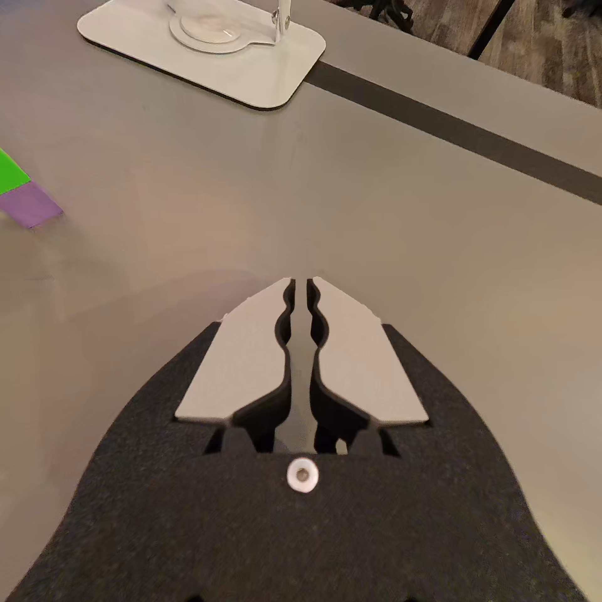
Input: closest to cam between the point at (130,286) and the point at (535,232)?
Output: point at (130,286)
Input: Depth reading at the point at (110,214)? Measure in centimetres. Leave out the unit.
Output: 18.7
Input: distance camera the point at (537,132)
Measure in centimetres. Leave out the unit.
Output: 29.7
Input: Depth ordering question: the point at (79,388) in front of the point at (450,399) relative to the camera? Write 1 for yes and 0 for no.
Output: 0
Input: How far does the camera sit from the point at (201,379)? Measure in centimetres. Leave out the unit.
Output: 7.2
